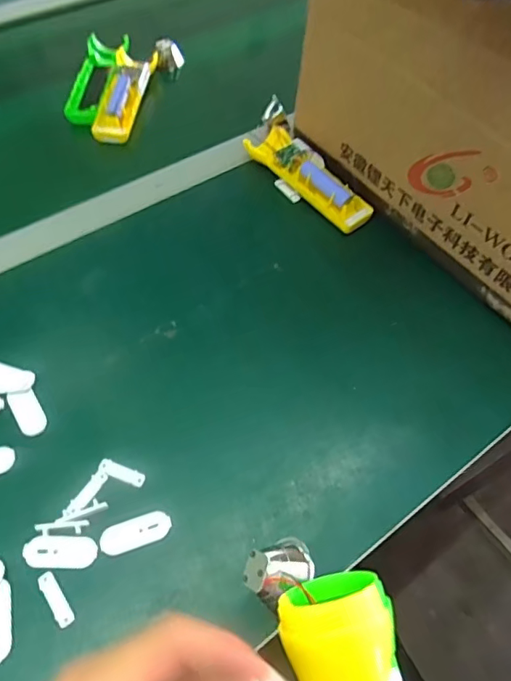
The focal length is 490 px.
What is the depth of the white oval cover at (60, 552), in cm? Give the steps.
Edge pixels: (22, 552), (98, 552)
True size ≈ 5.3 cm
Apparent size = 98 - 22 = 76 px
Distance = focal length * true size / apparent size = 490 * 5.3 / 76 = 34.2 cm
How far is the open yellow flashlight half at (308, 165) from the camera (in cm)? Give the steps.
Edge pixels: (263, 114), (361, 226)
True size ≈ 16.5 cm
Apparent size = sqrt((361 - 263)^2 + (226 - 114)^2) = 149 px
Distance = focal length * true size / apparent size = 490 * 16.5 / 149 = 54.3 cm
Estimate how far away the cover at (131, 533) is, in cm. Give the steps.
Edge pixels: (99, 546), (171, 521)
True size ≈ 5.6 cm
Apparent size = sqrt((171 - 99)^2 + (546 - 521)^2) = 76 px
Distance = focal length * true size / apparent size = 490 * 5.6 / 76 = 36.1 cm
